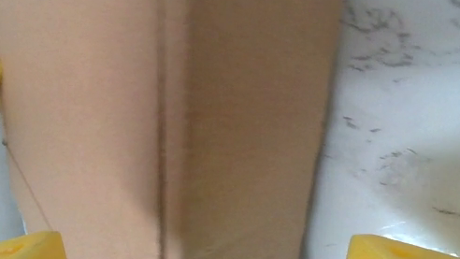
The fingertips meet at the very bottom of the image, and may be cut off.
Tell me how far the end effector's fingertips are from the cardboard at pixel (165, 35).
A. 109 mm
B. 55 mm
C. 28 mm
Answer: B.
